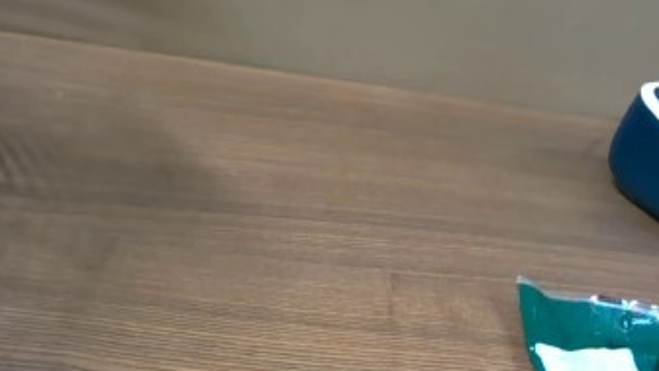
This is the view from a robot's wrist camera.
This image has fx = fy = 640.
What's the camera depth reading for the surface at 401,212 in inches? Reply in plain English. The surface at 401,212 sits about 17.5 inches away.
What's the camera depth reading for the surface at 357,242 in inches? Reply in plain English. The surface at 357,242 sits about 16.1 inches away.
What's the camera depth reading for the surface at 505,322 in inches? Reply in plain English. The surface at 505,322 sits about 14.5 inches away.
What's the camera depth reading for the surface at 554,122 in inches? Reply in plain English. The surface at 554,122 sits about 24.4 inches away.
